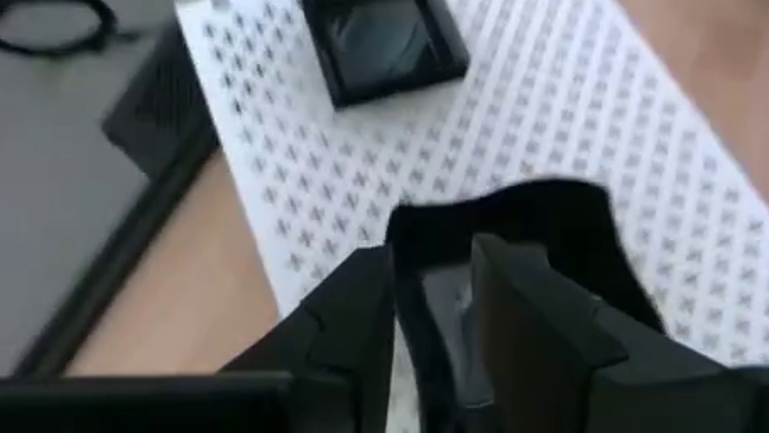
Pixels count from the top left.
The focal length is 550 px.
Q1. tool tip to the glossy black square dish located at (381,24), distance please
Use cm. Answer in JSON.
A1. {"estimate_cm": 16.8}

